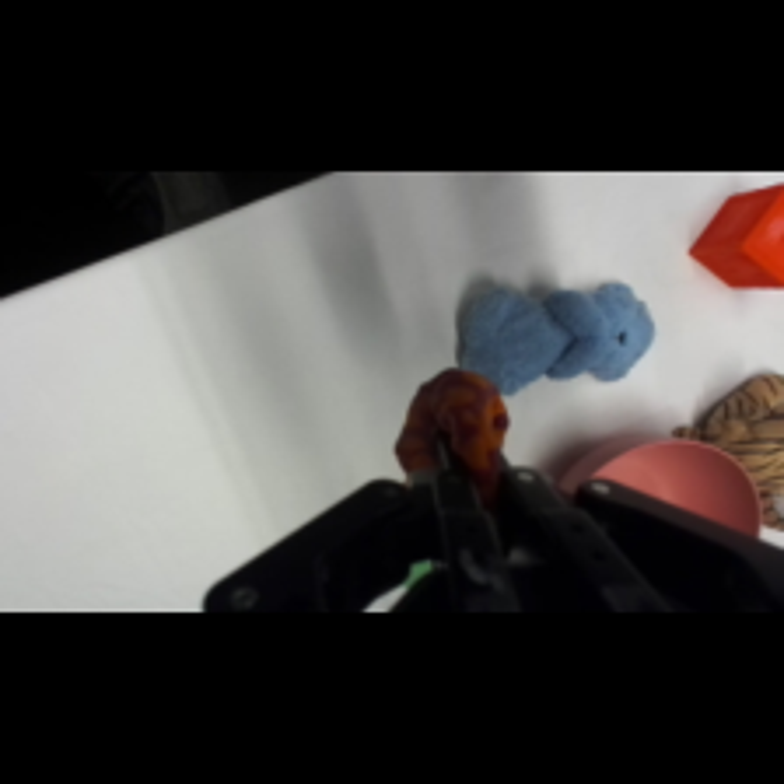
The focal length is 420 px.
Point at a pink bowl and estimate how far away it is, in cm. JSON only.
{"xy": [705, 481], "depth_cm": 37.2}
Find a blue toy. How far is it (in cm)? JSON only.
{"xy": [509, 337], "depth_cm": 31.8}
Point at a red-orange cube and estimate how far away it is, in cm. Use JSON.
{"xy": [743, 243], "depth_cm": 31.3}
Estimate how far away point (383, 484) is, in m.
0.115
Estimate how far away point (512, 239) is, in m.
0.350
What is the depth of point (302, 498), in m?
0.388
